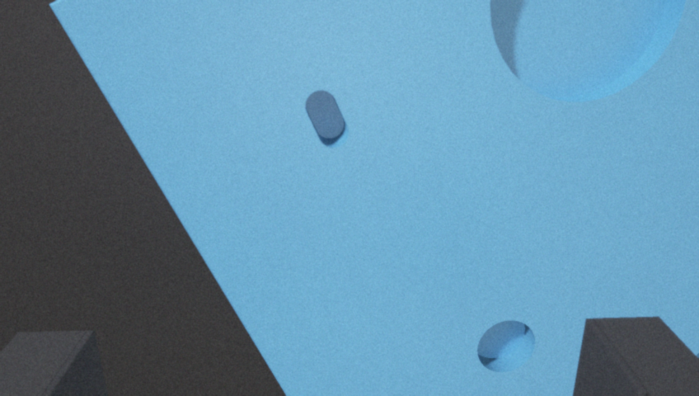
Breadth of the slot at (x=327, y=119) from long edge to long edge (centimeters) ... 0.7
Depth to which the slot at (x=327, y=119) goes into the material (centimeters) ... 1.0
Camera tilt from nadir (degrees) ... 20
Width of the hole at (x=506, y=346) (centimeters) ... 1.7
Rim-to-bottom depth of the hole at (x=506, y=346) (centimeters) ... 0.7
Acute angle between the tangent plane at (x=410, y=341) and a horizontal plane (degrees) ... 0
